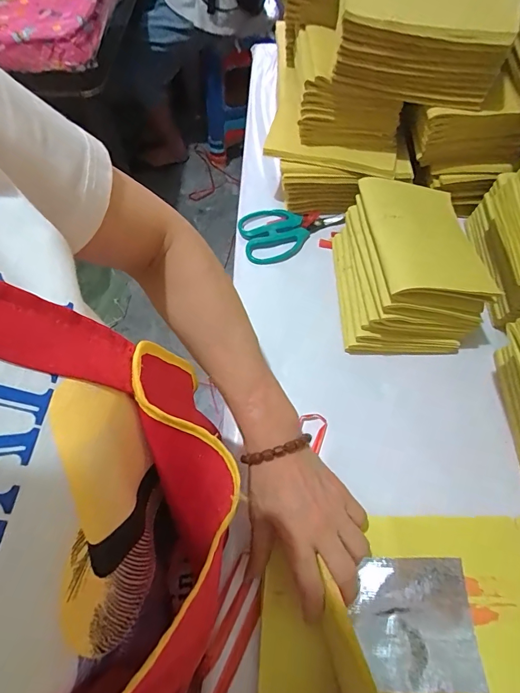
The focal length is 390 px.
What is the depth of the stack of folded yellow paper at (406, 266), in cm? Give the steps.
Opposite edges: (413, 184), (413, 354)
True span ≈ 18.6 cm
Span in the image = 354 - 184 = 170 px
Distance from the camera = focal length × true span / span in the image = 390 × 18.6 / 170 = 42.7 cm
